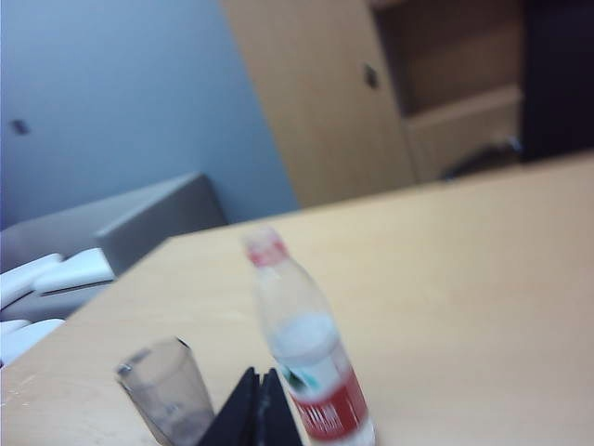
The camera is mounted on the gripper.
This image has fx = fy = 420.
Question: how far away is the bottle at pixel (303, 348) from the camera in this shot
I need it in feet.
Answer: 1.1

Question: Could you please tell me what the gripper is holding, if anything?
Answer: The gripper does not appear to be holding anything.

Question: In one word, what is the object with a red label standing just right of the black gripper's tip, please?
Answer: Bottle

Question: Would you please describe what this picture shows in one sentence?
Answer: A clear plastic bottle with a red label and a clear glass stand on a light wooden table near a black gripper, with a grey sofa, a blue wall and a wooden cabinet in the blurry background.

